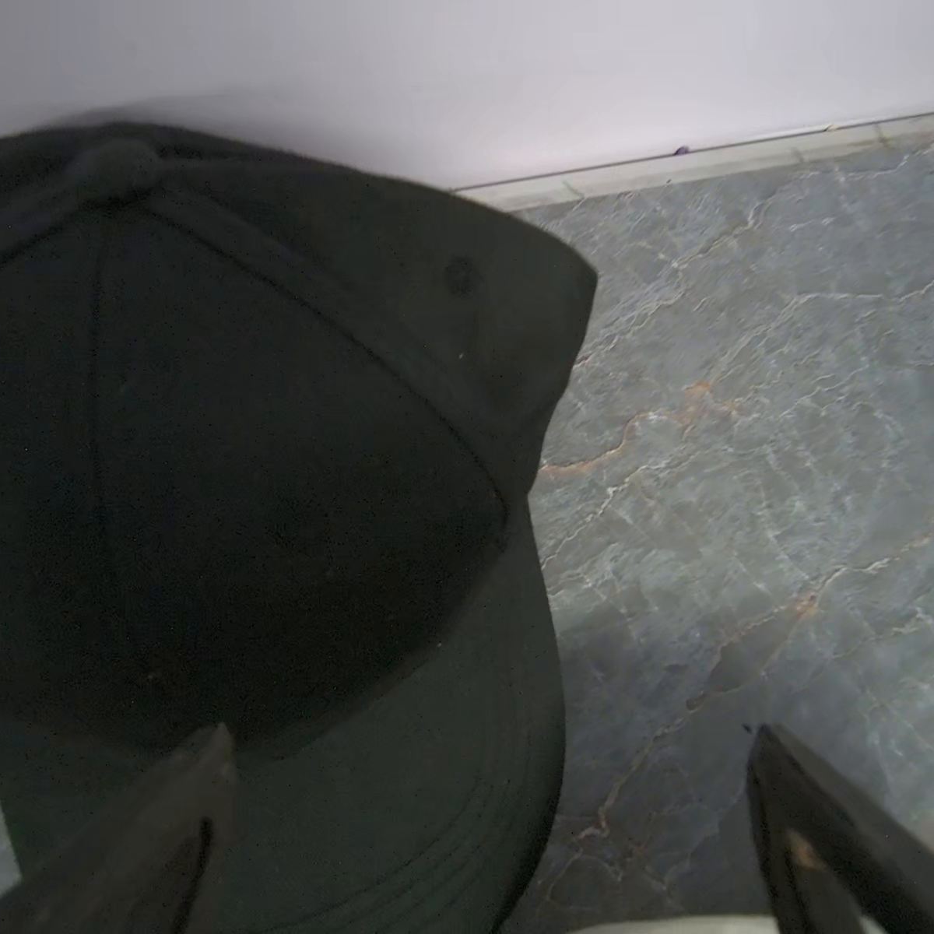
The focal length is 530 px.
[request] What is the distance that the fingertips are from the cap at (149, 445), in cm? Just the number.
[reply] 7.9
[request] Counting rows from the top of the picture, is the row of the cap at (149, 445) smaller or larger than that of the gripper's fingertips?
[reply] smaller
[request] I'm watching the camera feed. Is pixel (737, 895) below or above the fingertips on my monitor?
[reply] below
